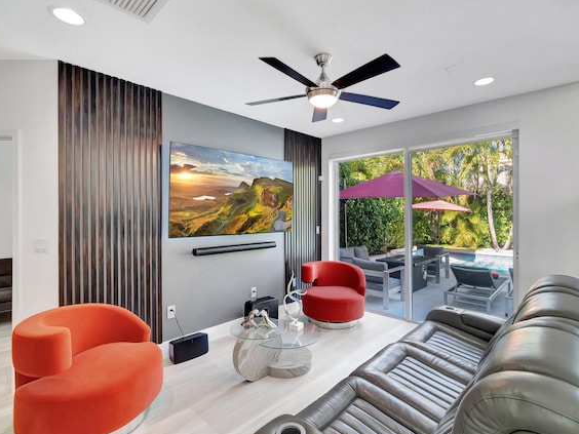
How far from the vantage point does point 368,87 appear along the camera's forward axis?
294cm

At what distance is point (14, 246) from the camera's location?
2495 millimetres

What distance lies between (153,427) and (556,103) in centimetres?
439

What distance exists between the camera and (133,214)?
10.1 feet

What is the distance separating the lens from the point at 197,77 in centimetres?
280

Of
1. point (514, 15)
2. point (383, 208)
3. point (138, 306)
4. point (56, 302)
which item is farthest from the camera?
point (383, 208)

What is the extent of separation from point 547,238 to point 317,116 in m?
2.54

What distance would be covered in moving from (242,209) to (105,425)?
2499 millimetres

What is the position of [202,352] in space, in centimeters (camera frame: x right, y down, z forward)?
(-88, 138, 314)

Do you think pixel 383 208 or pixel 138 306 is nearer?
pixel 138 306

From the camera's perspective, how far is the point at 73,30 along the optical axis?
2.10m

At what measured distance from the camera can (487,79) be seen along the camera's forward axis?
274 centimetres

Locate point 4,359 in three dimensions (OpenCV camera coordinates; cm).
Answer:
(-282, 142, 311)

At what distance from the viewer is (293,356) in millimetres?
2955

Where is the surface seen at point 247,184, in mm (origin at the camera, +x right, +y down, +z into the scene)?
(-527, -420, 3916)

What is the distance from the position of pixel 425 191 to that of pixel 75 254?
3.85 metres

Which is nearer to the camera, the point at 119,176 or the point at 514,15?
the point at 514,15

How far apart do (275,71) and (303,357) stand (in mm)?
2631

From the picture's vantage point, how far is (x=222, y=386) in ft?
8.47

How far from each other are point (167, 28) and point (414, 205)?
330 centimetres

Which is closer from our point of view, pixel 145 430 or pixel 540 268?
pixel 145 430

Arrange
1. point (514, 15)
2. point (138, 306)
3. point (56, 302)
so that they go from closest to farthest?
point (514, 15)
point (56, 302)
point (138, 306)

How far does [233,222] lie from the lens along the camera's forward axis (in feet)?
12.5
